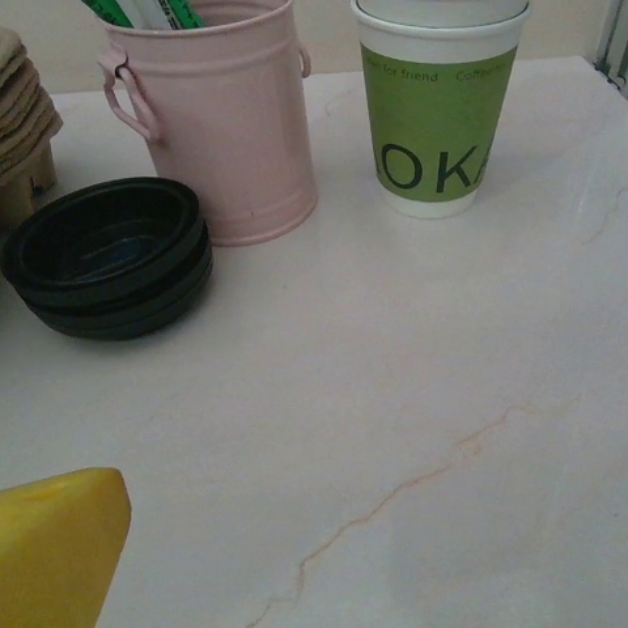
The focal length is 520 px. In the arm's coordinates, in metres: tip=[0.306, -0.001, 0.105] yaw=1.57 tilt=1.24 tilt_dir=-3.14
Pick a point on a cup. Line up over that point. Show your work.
Cup: pixel (436, 81)
Going straight down, the gripper lands: below the image
Error right in the image ≈ 0.027 m
Error up in the image ≈ 0.206 m
Image right, in the arm's axes = (cos(yaw), sin(yaw)) = (cos(1.57), sin(1.57)) = (0.001, 1.000)
Image up, in the arm's axes = (-sin(yaw), cos(yaw)) = (-1.000, 0.001)
Move = error right × image right + error up × image up = 0.027 × (0.001, 1.000) + 0.206 × (-1.000, 0.001) = (-0.206, 0.027) m
Target = tip + move = (0.306, -0.001) + (-0.206, 0.027) = (0.100, 0.026) m
Length of the move = √((-0.206)² + 0.027²) = 0.208 m
Lined up already (within 0.02 m)? 0.208 ≥ 0.02, so no
